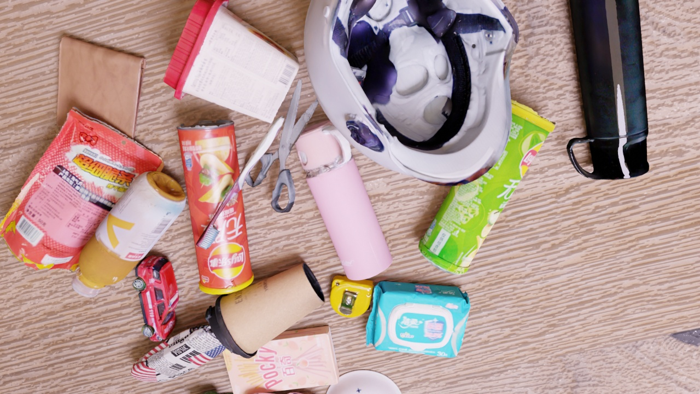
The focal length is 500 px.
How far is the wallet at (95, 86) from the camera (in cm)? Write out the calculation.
Opposite edges: (73, 38), (59, 125)
Actual size across the line of sight ~ 11.2 cm
Size in the image = sqrt((73 - 59)**2 + (125 - 38)**2) = 88 px
Depth = focal length * actual size / size in the image = 500 * 11.2 / 88 = 63.6 cm
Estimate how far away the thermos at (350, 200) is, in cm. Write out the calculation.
Opposite edges: (314, 126), (371, 277)
Actual size across the line of sight ~ 20.1 cm
Size in the image = sqrt((371 - 314)**2 + (277 - 126)**2) = 161 px
Depth = focal length * actual size / size in the image = 500 * 20.1 / 161 = 62.4 cm
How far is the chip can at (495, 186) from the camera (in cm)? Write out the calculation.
Opposite edges: (532, 109), (436, 267)
Actual size across the line of sight ~ 22.7 cm
Size in the image = sqrt((532 - 436)**2 + (267 - 109)**2) = 185 px
Depth = focal length * actual size / size in the image = 500 * 22.7 / 185 = 61.4 cm
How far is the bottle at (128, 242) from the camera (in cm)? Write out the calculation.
Opposite edges: (171, 177), (79, 293)
Actual size across the line of sight ~ 18.9 cm
Size in the image = sqrt((171 - 79)**2 + (293 - 177)**2) = 148 px
Depth = focal length * actual size / size in the image = 500 * 18.9 / 148 = 63.9 cm
